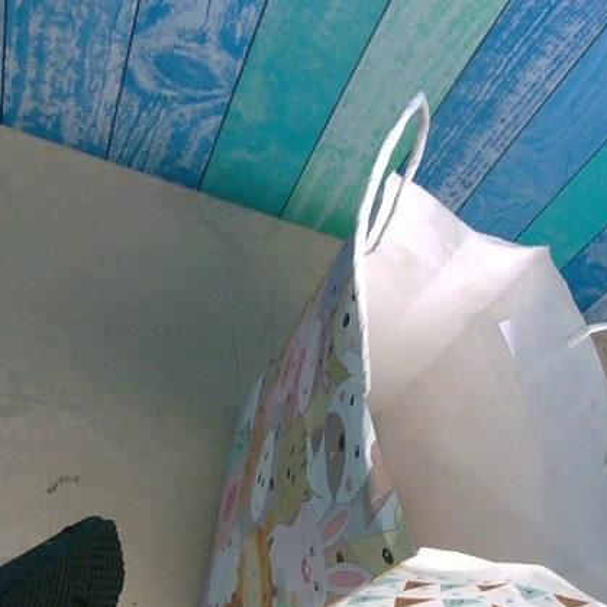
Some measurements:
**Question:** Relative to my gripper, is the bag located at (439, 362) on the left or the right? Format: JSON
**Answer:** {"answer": "right"}

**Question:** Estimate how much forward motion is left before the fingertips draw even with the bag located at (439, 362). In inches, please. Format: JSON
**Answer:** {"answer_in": 11.5}

